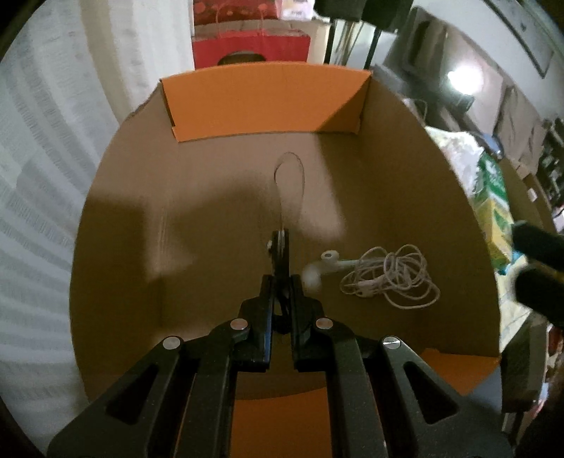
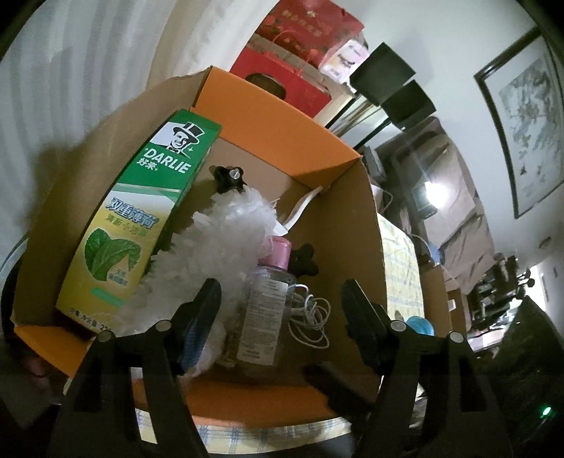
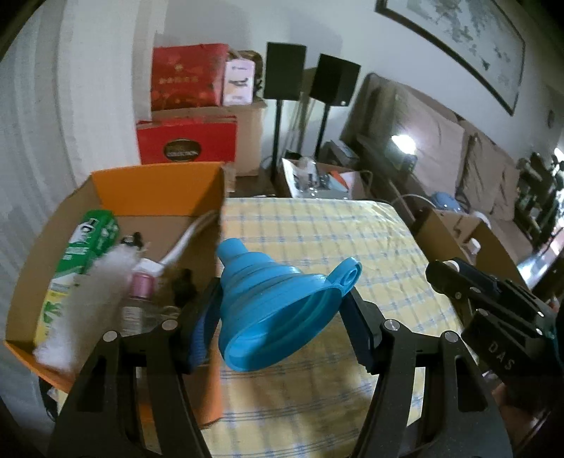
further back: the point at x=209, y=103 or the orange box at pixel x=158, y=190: The point at x=209, y=103.
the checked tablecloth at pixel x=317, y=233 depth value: 352 millimetres.
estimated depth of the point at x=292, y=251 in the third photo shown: 316 millimetres.
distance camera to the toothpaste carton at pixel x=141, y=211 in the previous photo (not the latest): 138 millimetres.
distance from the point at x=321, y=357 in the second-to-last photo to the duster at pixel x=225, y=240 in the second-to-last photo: 159 millimetres.
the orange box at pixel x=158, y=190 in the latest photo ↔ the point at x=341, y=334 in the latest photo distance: 321 millimetres.
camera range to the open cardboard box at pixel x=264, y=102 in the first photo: 217 millimetres.
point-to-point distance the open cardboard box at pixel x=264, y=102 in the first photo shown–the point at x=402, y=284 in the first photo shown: 229 millimetres.
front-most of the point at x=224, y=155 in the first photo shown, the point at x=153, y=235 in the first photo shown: The point at x=153, y=235 in the first photo shown.
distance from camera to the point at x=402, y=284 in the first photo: 148 millimetres.
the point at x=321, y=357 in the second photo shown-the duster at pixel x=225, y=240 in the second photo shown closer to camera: The duster at pixel x=225, y=240 in the second photo shown.
